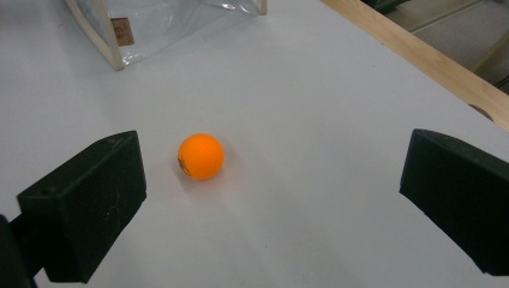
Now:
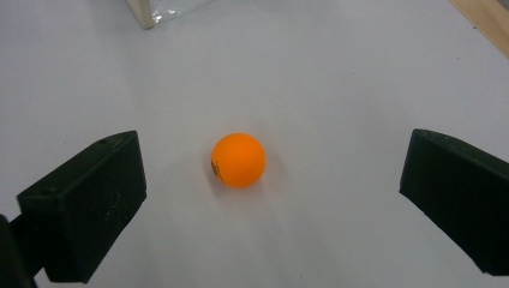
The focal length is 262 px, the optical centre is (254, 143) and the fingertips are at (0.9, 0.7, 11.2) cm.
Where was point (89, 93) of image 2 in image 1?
[69, 123]
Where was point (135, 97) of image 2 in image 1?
[110, 122]
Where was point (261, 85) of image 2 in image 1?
[217, 102]
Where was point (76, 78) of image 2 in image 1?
[57, 113]
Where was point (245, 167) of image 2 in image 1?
[206, 157]
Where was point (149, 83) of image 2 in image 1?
[122, 110]
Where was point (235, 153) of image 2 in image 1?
[197, 146]
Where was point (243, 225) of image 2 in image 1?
[211, 211]
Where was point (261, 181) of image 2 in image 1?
[223, 173]
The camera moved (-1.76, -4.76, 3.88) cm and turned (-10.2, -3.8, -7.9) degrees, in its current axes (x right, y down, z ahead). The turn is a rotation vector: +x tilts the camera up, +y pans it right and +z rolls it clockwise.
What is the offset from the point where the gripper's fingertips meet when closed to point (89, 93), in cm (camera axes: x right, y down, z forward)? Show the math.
In image 1: (69, 123)
Lens distortion: small
Without the rotation = (69, 123) rotated by (10.2, 3.8, 7.9) degrees = (95, 53)
Parallax in y = 53 - 93 = -40 px
Pixels from centre = 53 - 143 = -90 px
Depth = (focal length * move down - pixels from centre * move ahead) / parallax = (262 * (-4.76) - (-90) * 3.88) / (-40) = (-1247.12 - (-349.2)) / (-40) = -897.92 / (-40) = 22.4 cm
Right of the camera ~ -14.2 cm
Down from the camera ~ -4.4 cm
Offset = (right, down, depth) - fingertips = (-14.2, -4.4, 22.4) - (0.9, 0.7, 11.2) = (-15.1, -5.1, 11.2) cm
Between the fingers? no
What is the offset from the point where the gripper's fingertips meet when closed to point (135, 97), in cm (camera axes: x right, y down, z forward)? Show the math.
In image 1: (110, 122)
Lens distortion: small
Without the rotation = (110, 122) rotated by (10.2, 3.8, 7.9) degrees = (134, 57)
Parallax in y = 57 - 97 = -40 px
Pixels from centre = 57 - 143 = -86 px
Depth = (focal length * move down - pixels from centre * move ahead) / parallax = (262 * (-4.76) - (-86) * 3.88) / (-40) = (-1247.12 - (-333.68)) / (-40) = -913.44 / (-40) = 22.8 cm
Right of the camera = (x - centre x) * depth / focal length = (135 - 254) * 22.8 / 262 = -10.4 cm
Down from the camera = (y - centre y) * depth / focal length = (97 - 143) * 22.8 / 262 = -4.0 cm
Offset = (right, down, depth) - fingertips = (-10.4, -4.0, 22.8) - (0.9, 0.7, 11.2) = (-11.3, -4.7, 11.6) cm
Between the fingers? no
